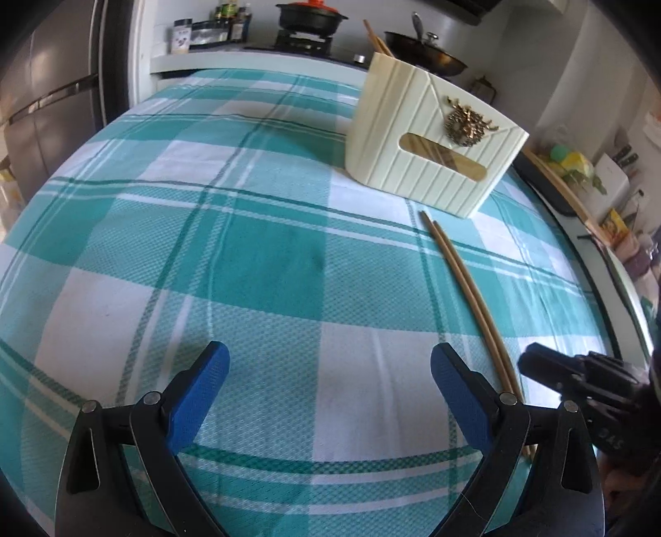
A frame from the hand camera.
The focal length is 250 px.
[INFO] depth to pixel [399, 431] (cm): 11.2
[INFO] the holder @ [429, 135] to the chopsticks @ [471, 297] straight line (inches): 5.5
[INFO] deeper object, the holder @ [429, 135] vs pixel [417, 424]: holder @ [429, 135]
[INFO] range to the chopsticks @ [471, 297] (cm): 17.8
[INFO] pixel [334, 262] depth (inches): 6.6
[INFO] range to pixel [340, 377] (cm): 12.4
